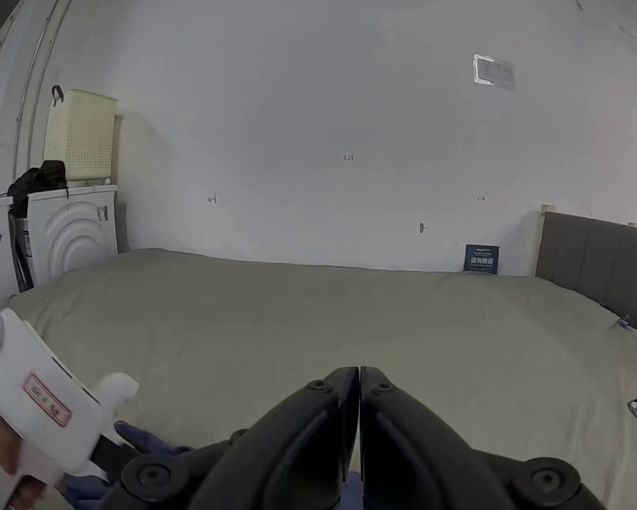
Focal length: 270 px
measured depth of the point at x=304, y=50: 1002 mm.
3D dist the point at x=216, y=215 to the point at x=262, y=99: 572 mm.
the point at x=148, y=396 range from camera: 342 mm.
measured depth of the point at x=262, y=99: 1082 mm.
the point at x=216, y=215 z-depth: 1228 mm.
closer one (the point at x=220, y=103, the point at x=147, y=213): The point at x=220, y=103.
